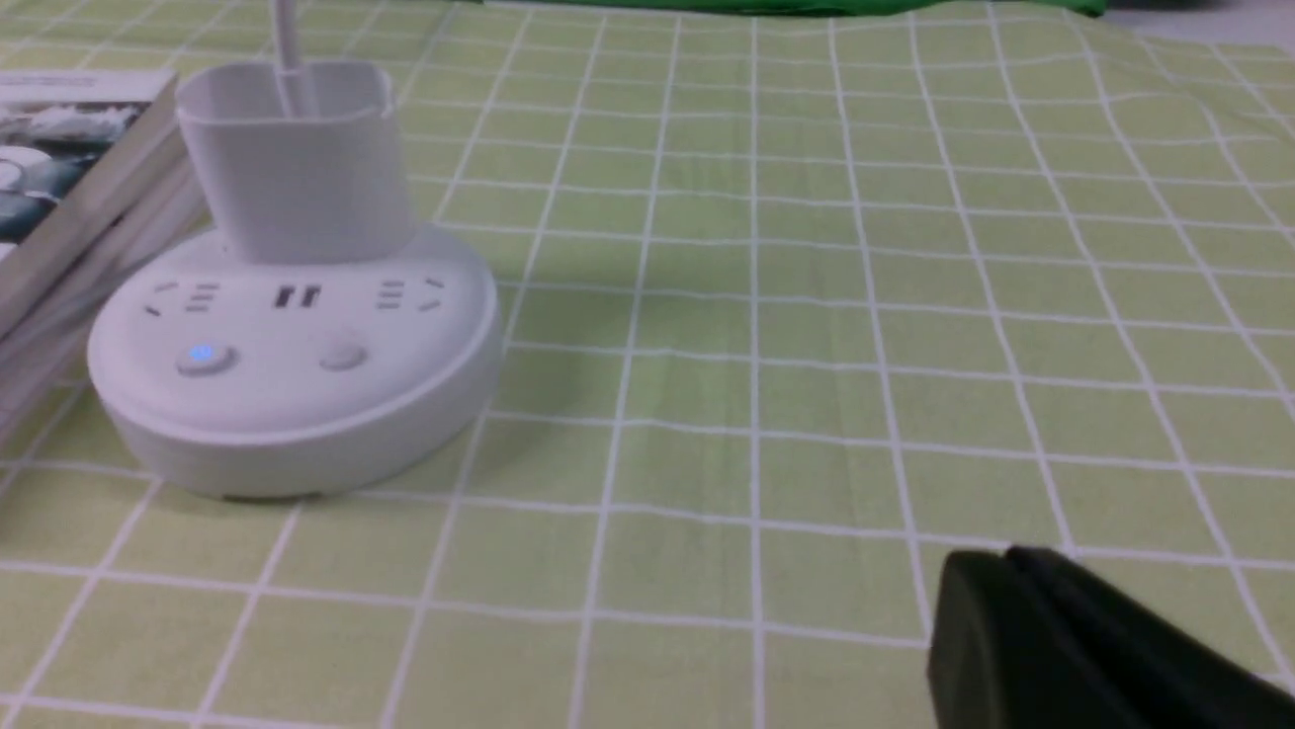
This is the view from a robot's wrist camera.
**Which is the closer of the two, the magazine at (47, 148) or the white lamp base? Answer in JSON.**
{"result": "white lamp base"}

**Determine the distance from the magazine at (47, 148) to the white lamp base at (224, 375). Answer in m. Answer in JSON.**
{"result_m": 0.174}

